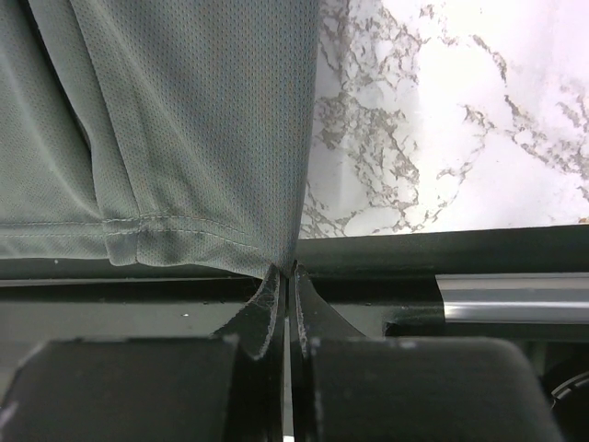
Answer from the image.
Input: How far away does the spot at (444, 180) sit from the point where this was shot? (in meters)
Output: 0.133 m.
Input: Compute the depth of the spot at (358, 309) in camera coordinates. (in meters)
Output: 0.171 m.
Input: Depth reading at the spot at (76, 21)? (in meters)
Output: 0.122 m.
Input: Less than 0.17 m from the camera: is that where the spot at (252, 190) is? Yes or no?
Output: Yes.
Input: what depth is the spot at (195, 142) at
(in meters)
Output: 0.131 m.
Input: How far into the scene is the spot at (251, 88), counting from the camera? (in meters)
Output: 0.117 m.
Input: What distance separates the spot at (352, 145) from the camera? (in meters)
Output: 0.133 m.
